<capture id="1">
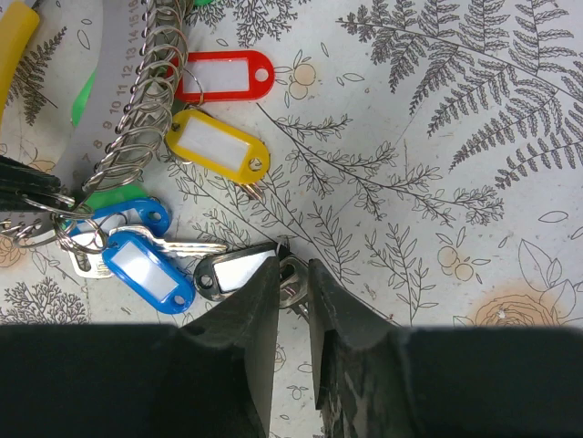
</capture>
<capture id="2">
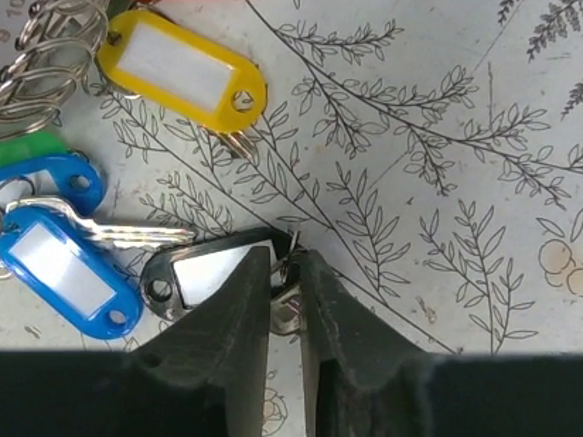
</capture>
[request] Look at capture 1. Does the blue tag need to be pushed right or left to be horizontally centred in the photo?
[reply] right
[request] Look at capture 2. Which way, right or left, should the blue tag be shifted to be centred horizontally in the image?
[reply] right
